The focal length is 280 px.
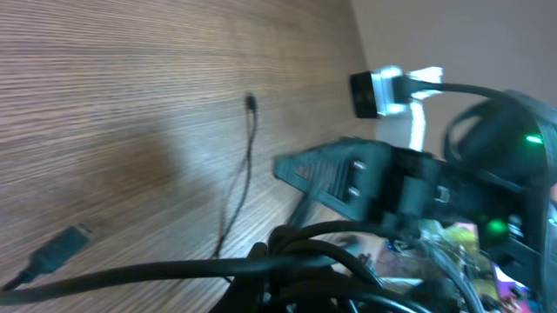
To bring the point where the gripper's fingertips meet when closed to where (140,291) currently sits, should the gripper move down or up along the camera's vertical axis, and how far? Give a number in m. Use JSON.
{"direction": "down", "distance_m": 0.068}

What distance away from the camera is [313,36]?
1.775 ft

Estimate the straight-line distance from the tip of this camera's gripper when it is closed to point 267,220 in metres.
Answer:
0.253

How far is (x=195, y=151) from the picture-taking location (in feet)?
0.897

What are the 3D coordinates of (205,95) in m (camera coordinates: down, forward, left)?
(-0.065, 0.297, 0.077)

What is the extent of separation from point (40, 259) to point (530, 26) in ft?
2.998

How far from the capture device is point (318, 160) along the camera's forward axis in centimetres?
21.8

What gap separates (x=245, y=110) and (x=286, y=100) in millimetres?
99

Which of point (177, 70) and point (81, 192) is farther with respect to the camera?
point (177, 70)

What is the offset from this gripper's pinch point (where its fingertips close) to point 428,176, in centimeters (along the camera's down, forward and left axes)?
(-2.0, 10.5, -10.7)

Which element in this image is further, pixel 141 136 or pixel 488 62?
pixel 488 62

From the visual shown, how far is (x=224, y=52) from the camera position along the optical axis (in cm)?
33.1

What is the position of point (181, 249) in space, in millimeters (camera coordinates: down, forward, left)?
(81, 245, 85)

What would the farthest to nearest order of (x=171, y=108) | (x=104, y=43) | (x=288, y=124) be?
(x=288, y=124), (x=171, y=108), (x=104, y=43)

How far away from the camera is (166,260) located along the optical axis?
0.762ft

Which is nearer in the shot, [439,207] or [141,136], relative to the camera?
[439,207]

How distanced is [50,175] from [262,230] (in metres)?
0.214

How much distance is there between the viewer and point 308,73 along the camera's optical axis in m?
0.499

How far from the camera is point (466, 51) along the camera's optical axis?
69.6 centimetres

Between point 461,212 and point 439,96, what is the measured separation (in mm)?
644

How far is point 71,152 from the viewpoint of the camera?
190mm

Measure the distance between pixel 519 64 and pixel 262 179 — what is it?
70.4cm

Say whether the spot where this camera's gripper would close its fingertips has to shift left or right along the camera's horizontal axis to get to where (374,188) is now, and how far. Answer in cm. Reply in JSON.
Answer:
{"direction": "right", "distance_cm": 7.3}

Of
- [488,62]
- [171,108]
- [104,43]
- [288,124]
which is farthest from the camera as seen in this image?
[488,62]

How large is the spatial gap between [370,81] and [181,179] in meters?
0.185

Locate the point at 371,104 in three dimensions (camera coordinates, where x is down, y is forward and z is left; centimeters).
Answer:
(-4.5, 23.9, -7.8)

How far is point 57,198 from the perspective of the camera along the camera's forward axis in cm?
18.0
